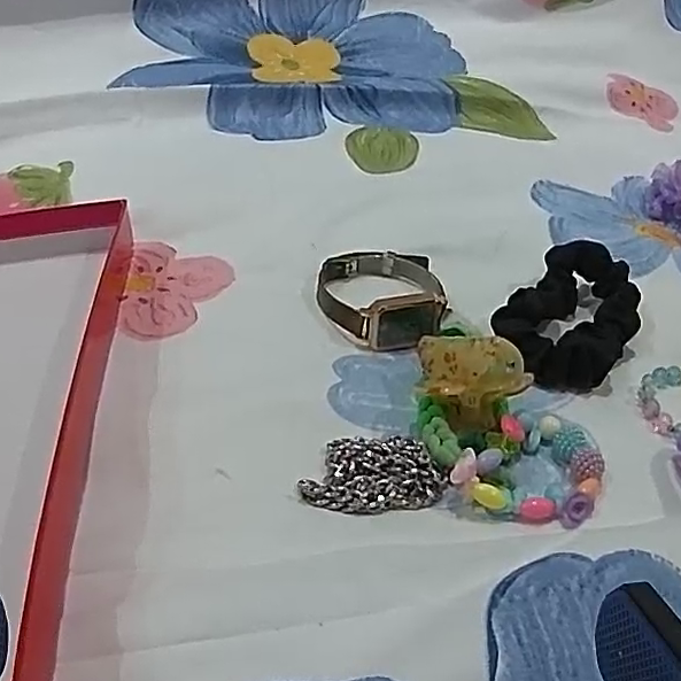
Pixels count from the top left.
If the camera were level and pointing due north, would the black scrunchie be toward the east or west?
East.
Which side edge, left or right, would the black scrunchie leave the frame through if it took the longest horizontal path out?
Left.
